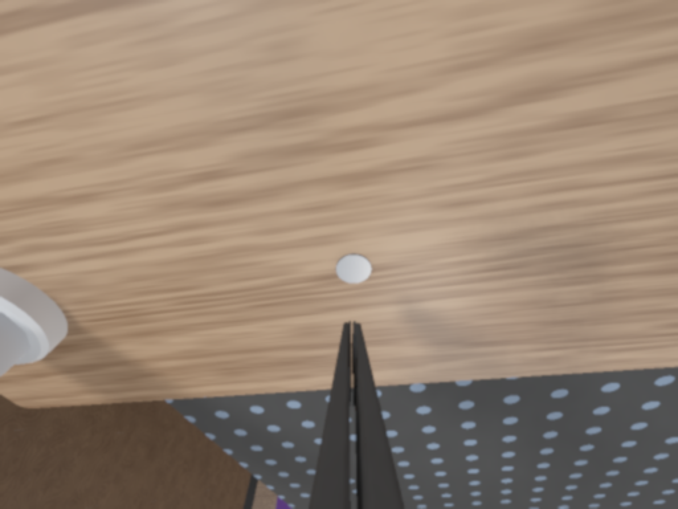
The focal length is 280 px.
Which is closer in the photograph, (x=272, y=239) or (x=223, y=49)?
(x=223, y=49)

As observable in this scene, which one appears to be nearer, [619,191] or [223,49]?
[223,49]

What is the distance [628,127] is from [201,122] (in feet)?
0.66

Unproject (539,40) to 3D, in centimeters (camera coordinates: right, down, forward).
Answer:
(8.2, -8.7, 11.5)

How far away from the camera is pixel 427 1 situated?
109mm

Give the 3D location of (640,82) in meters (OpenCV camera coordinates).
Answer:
(0.130, -0.074, 0.122)

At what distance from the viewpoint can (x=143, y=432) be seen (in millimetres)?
541

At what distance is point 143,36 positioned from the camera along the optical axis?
0.387 feet

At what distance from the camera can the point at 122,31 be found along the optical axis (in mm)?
117

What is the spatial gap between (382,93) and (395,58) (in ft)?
0.04

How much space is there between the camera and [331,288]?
192 mm

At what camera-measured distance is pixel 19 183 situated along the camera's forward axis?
15.6 centimetres

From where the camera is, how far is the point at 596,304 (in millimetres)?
193

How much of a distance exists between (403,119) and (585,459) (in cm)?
44.5

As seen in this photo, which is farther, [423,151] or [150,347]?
[150,347]

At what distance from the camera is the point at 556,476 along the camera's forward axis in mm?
360

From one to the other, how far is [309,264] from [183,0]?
134 mm
